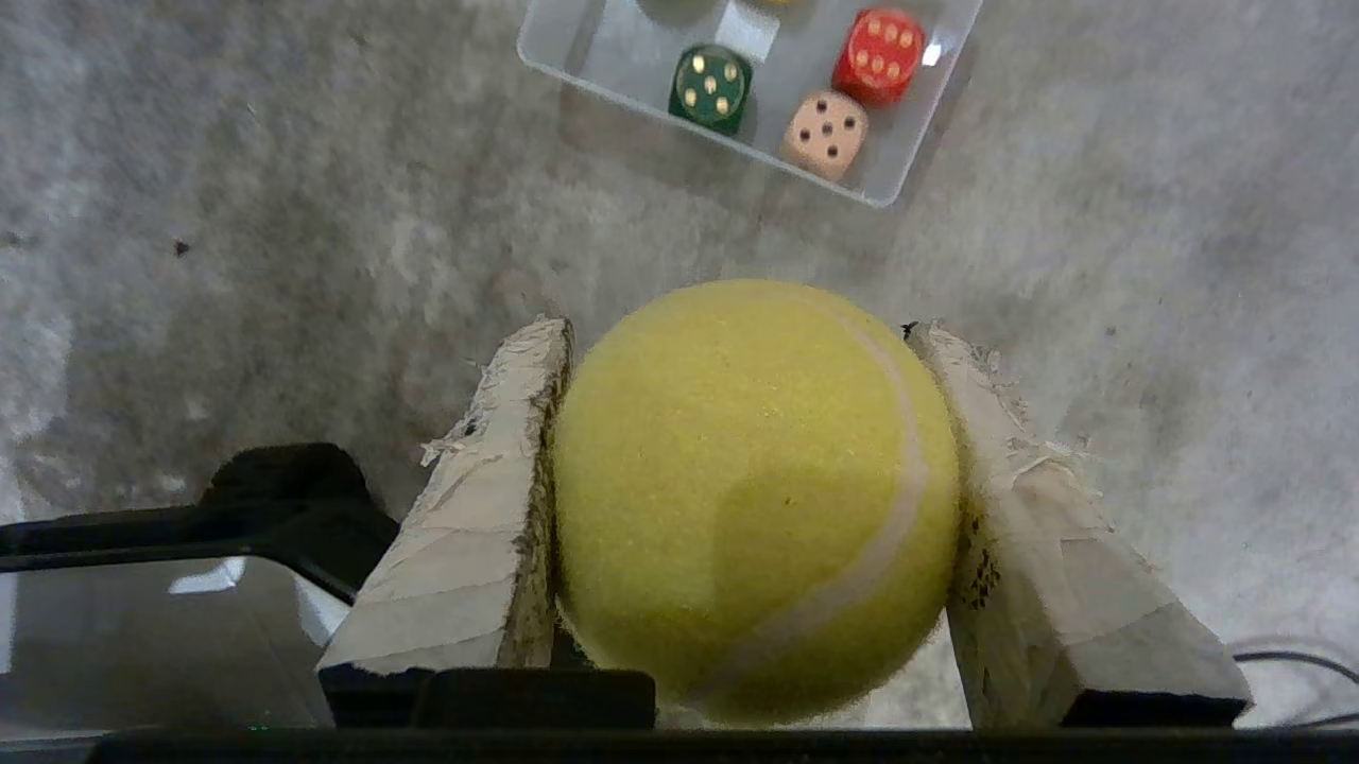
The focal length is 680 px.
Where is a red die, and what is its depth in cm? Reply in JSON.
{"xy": [879, 59], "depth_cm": 44.8}
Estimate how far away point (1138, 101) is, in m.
0.492
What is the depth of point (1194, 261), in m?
0.511
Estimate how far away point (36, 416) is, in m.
0.578
